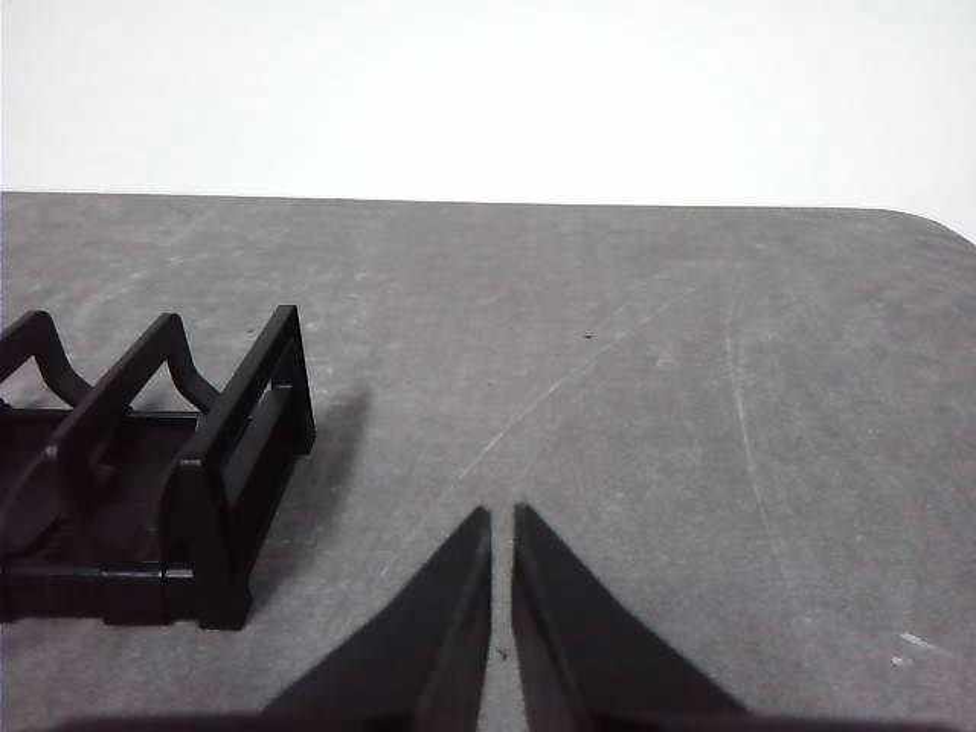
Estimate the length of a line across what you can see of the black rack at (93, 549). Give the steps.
Real size ≈ 12.7 cm
Edges: (157, 321), (157, 622)
Apparent size = 622 - 321 = 301 px
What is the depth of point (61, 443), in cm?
22.8
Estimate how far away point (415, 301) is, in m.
0.505
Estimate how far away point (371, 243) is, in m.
0.602
